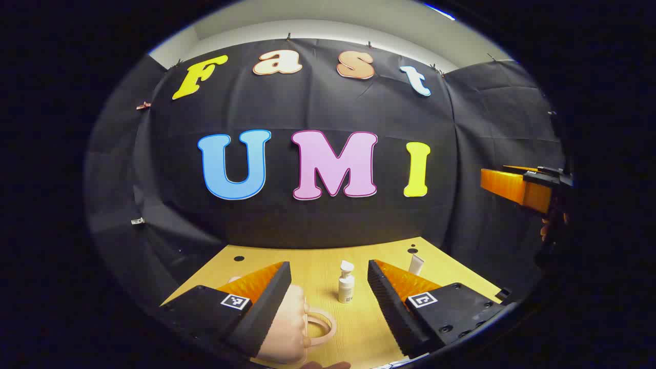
Operator: Compute the depth of the spot at pixel 254,213 in camera coordinates.
1) 0.68m
2) 0.44m
Robot: 1
Operator: Compute the depth of the white tube located at 416,264 in camera coordinates.
1) 0.79m
2) 0.29m
3) 0.40m
4) 0.56m
Robot: 3
Operator: Compute the depth of the spot at pixel 276,203 in camera coordinates.
1) 0.34m
2) 0.68m
Robot: 2
Operator: Compute the depth of the spot at pixel 366,289 in camera coordinates.
1) 0.30m
2) 0.74m
3) 0.47m
Robot: 3
Operator: Compute the depth of the small white bottle located at 346,284 in camera coordinates.
1) 0.19m
2) 0.38m
Robot: 2
Operator: Compute the depth of the spot at pixel 342,171 in camera coordinates.
1) 4.84m
2) 0.69m
3) 2.52m
4) 1.32m
Robot: 2
Operator: What is the direct line distance between the spot at pixel 352,131 and the small white bottle located at 346,284?
1) 1.01m
2) 0.41m
3) 0.64m
Robot: 3
Operator: Quick one: the spot at pixel 245,285 nearer the lens than the spot at pixel 230,176?
1) Yes
2) No
Robot: 1
